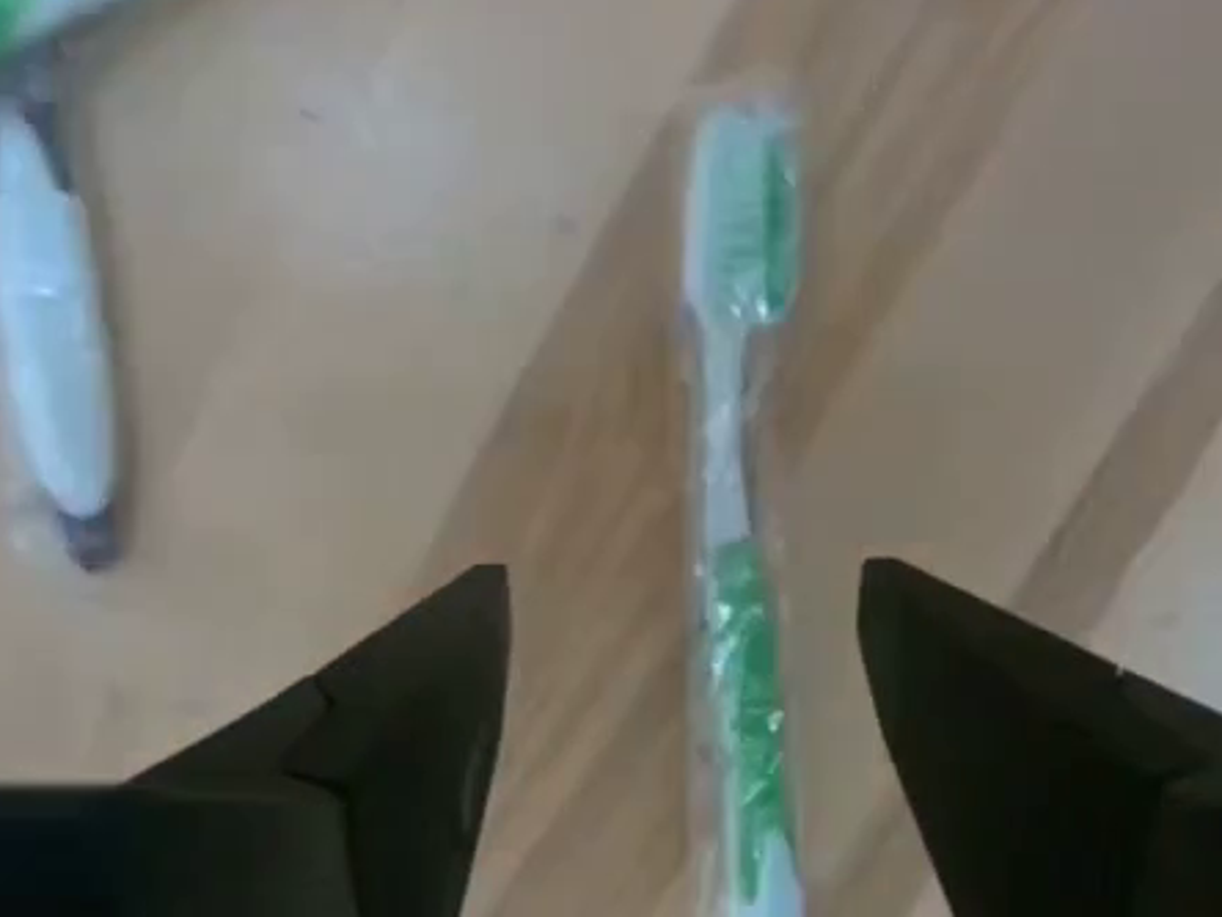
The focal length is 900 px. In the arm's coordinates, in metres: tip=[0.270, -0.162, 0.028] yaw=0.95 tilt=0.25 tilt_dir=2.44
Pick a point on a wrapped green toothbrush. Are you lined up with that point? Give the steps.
Wrapped green toothbrush: pixel (733, 477)
Spot straight below the gripper: (671, 524)
Error right in the image ≈ 0.011 m
Error up in the image ≈ 0.008 m
Image right, in the arm's axes = (cos(yaw), sin(yaw)) = (cos(0.95), sin(0.95)) = (0.582, 0.813)
Image up, in the arm's axes = (-sin(yaw), cos(yaw)) = (-0.813, 0.582)
Move = error right · image right + error up · image up = 0.011 · (0.582, 0.813) + 0.008 · (-0.813, 0.582) = (0.000, 0.014) m
Goal = tip + move = (0.270, -0.162) + (0.000, 0.014) = (0.270, -0.148) m
Length of the move = √(0.000² + 0.014²) = 0.014 m
Lined up (within 0.02 m)? 0.014 < 0.02, so yes
